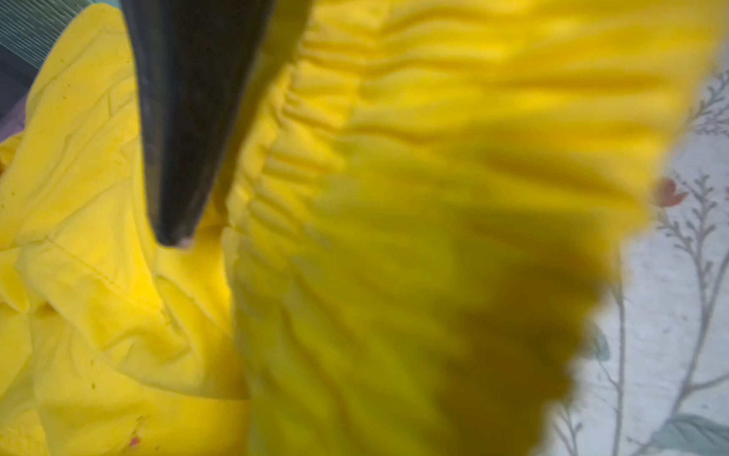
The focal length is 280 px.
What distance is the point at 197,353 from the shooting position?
119 mm

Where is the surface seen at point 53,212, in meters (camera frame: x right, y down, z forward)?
(-0.204, -0.010, 0.175)

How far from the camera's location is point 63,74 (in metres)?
0.217

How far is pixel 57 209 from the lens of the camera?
0.573 ft

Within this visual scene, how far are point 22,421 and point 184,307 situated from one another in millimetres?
140

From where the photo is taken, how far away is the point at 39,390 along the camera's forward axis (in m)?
0.139

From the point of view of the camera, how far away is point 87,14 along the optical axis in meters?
0.228

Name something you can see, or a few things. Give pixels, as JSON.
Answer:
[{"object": "gathered waistband", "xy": [325, 116]}]

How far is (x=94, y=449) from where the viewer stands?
123mm

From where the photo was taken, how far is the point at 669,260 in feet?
0.335

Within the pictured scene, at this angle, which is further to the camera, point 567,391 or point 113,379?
point 113,379

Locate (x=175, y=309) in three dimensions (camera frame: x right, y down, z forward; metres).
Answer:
(-0.086, 0.035, 0.123)

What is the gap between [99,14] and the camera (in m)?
0.224

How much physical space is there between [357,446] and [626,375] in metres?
0.091

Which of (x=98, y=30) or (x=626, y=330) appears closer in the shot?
(x=626, y=330)

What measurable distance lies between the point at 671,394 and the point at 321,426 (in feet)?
0.366

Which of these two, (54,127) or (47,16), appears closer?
(54,127)

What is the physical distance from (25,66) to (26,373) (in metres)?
0.392
